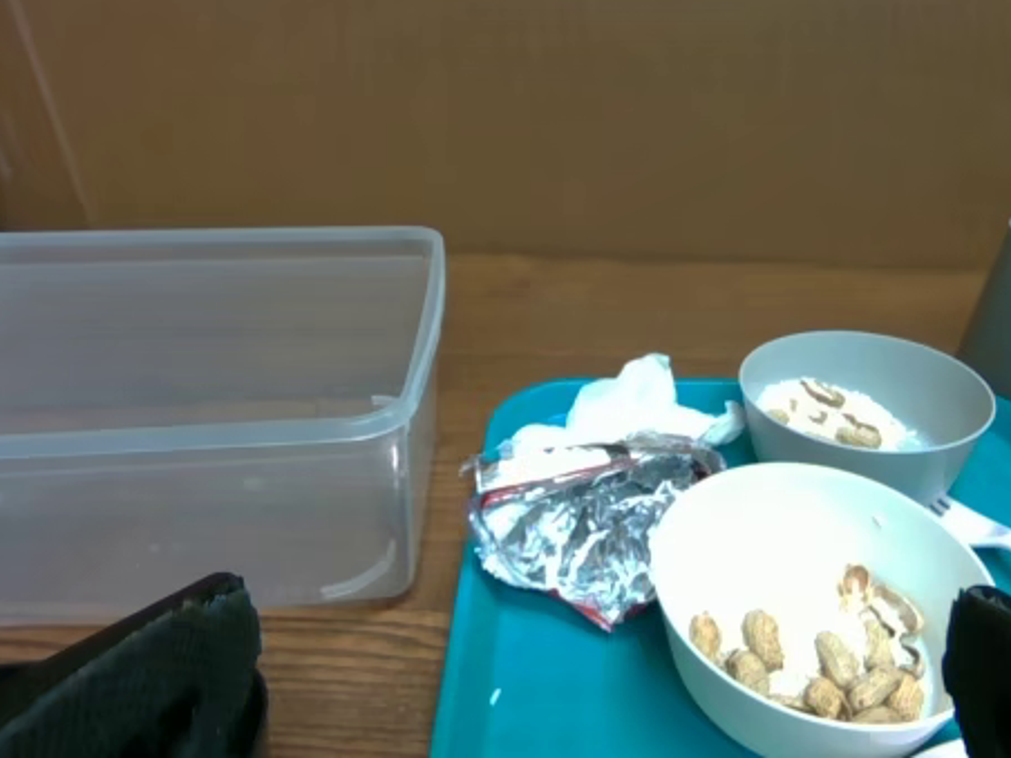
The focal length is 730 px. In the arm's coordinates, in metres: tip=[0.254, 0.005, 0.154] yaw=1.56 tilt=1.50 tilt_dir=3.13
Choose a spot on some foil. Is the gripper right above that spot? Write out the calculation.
Foil: pixel (569, 501)
Where the gripper would land: below the image
Offset right in the image ~ -0.010 m
Offset up in the image ~ 0.171 m
Image right, in the arm's axes = (cos(yaw), sin(yaw)) = (cos(1.56), sin(1.56)) = (0.011, 1.000)
Image up, in the arm's axes = (-sin(yaw), cos(yaw)) = (-1.000, 0.011)
Move = offset right * image right + offset up * image up = -0.010 * (0.011, 1.000) + 0.171 * (-1.000, 0.011) = (-0.171, -0.008) m
Target = tip + move = (0.254, 0.005) + (-0.171, -0.008) = (0.083, -0.003) m
Length of the move = sqrt((-0.171)**2 + (-0.008)**2) = 0.171 m
Lined up (within 0.02 m)? 0.171 >= 0.02, so no
